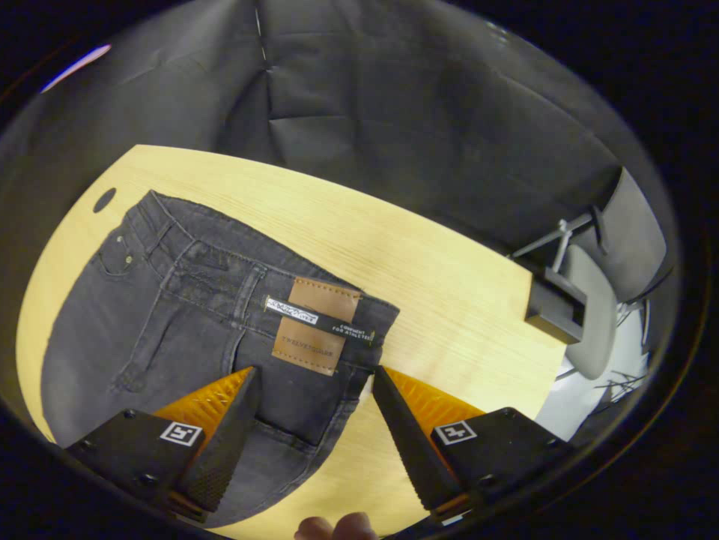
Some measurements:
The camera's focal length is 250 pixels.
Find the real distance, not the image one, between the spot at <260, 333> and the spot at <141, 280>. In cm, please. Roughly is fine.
13 cm
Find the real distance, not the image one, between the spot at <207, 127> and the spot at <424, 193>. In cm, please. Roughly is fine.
81 cm
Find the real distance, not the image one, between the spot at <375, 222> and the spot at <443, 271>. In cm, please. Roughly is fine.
7 cm
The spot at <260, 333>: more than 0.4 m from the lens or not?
no
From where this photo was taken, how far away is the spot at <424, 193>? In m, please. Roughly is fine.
0.90 m
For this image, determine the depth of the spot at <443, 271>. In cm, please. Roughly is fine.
19 cm
